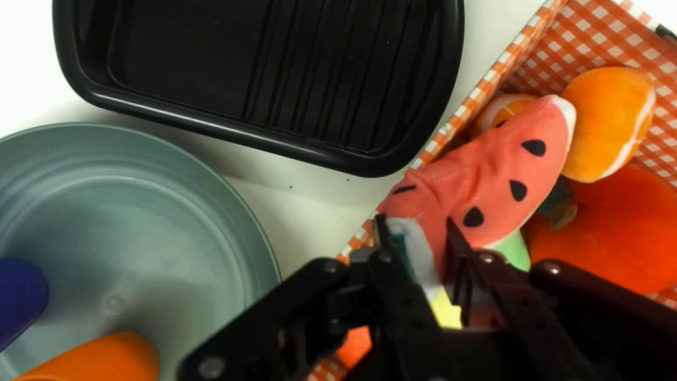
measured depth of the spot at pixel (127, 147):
9.9 inches.
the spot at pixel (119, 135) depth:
9.7 inches.
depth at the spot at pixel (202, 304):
11.1 inches.
